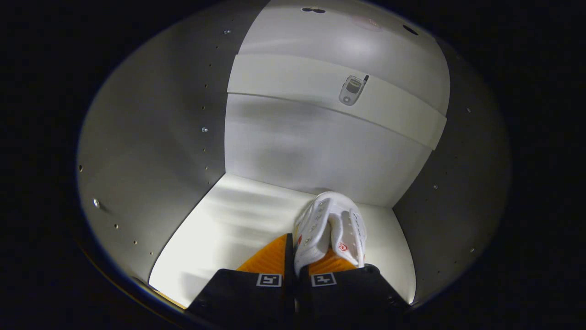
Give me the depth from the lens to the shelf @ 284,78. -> 15.9 cm
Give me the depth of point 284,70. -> 15.3 cm
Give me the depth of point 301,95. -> 17.1 cm
